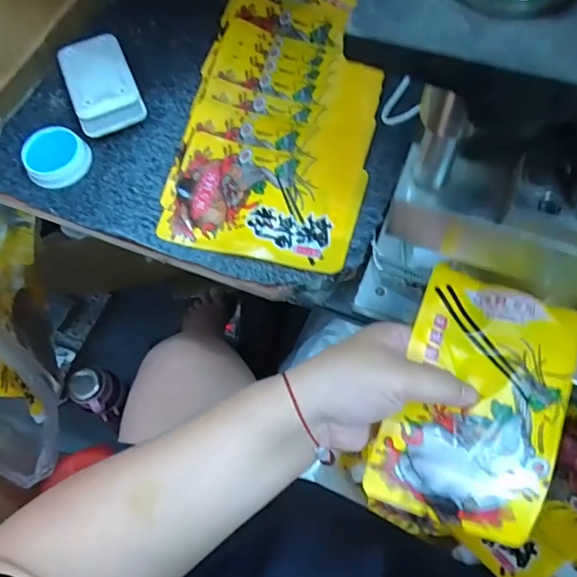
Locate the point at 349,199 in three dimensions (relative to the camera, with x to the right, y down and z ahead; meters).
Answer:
(0.057, -0.082, 0.452)

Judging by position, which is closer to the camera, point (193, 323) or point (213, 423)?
point (213, 423)

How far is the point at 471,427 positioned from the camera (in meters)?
0.33

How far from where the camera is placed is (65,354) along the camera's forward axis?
106.0 cm

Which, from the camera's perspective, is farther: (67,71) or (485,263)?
(67,71)

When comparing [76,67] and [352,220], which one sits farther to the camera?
[76,67]

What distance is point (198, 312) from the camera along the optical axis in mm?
1028

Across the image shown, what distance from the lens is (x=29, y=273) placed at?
81.5 cm

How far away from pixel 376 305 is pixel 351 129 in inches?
7.23

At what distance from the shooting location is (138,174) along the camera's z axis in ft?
1.57

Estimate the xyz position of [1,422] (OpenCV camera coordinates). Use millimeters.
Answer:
(-432, 202, 734)

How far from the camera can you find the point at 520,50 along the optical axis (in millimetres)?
159

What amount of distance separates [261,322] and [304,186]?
232 mm

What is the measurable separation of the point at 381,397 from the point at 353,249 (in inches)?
6.12

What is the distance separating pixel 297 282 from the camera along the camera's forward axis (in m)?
0.43

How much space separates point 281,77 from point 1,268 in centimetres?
54.9

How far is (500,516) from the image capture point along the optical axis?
326mm

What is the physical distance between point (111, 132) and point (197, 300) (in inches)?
22.61

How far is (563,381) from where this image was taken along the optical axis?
1.109 ft

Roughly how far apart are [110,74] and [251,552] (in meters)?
0.47

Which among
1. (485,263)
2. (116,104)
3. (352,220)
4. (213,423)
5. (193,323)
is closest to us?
(213,423)

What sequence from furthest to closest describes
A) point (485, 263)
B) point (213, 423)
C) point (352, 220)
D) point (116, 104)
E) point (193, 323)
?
1. point (193, 323)
2. point (116, 104)
3. point (352, 220)
4. point (485, 263)
5. point (213, 423)

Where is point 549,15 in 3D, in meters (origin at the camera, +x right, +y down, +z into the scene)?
(0.088, -0.092, 0.164)
